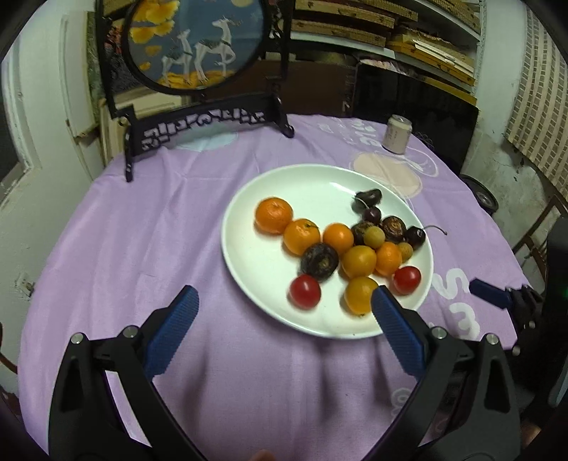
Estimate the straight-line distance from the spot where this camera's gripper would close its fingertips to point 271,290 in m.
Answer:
0.083

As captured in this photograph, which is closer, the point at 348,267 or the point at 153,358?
the point at 153,358

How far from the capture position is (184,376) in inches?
5.72

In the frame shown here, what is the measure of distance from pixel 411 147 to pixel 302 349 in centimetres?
58.8

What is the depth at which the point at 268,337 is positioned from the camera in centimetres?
18.6

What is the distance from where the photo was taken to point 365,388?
0.490 ft

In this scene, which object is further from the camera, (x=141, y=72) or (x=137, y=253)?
(x=141, y=72)

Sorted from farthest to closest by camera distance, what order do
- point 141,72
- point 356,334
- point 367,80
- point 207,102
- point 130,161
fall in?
point 367,80
point 207,102
point 130,161
point 141,72
point 356,334

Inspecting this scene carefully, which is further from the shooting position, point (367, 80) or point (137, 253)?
point (367, 80)

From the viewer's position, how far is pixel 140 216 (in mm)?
282

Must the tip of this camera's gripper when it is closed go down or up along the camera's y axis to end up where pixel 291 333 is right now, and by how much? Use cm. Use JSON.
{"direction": "down", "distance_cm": 6.9}

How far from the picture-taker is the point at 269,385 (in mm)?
153

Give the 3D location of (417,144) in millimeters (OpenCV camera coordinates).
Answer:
(401, -242, 532)

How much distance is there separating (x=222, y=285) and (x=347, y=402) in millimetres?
172

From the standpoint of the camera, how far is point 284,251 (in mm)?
248

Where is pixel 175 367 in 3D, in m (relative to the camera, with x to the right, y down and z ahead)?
(-0.098, 0.129, 0.149)

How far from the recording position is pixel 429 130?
102.4 cm

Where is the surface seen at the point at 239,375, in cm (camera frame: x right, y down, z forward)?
(-3.9, 13.2, 15.7)

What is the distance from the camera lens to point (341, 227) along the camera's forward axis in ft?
0.768

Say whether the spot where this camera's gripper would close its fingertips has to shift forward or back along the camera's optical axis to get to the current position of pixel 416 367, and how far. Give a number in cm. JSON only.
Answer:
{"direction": "back", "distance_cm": 7.2}

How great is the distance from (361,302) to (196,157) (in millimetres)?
396

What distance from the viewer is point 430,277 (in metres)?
0.199

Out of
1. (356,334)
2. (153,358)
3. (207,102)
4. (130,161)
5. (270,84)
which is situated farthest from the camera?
(270,84)

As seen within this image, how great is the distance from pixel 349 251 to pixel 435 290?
0.141 meters

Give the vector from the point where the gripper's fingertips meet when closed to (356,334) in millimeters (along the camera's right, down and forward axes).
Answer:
(61, 56, 27)

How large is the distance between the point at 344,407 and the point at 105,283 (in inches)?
11.59

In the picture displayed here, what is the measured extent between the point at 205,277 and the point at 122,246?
14.2cm
